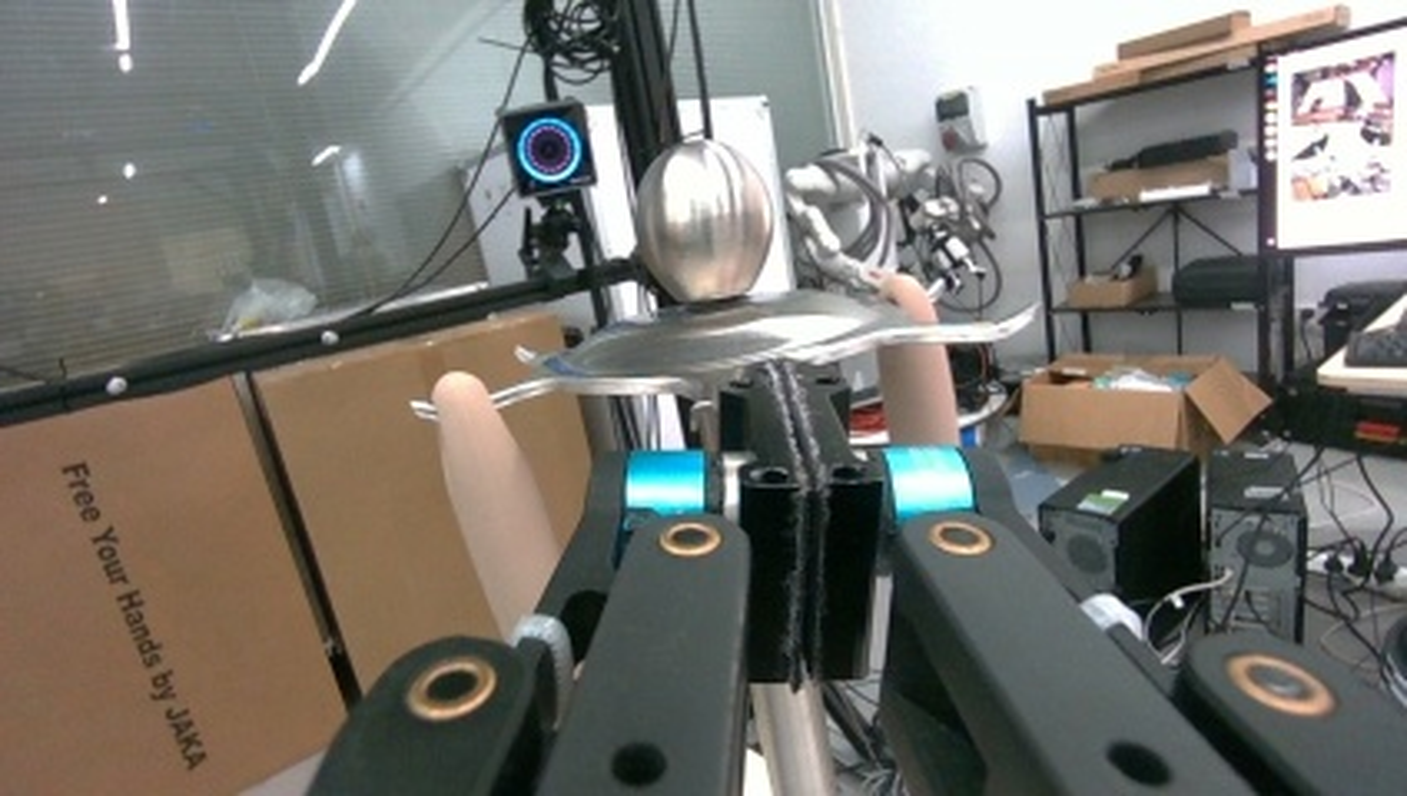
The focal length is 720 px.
the egg-shaped knob grasp width ... 3 cm
camera depth of the egg-shaped knob ... 16 cm
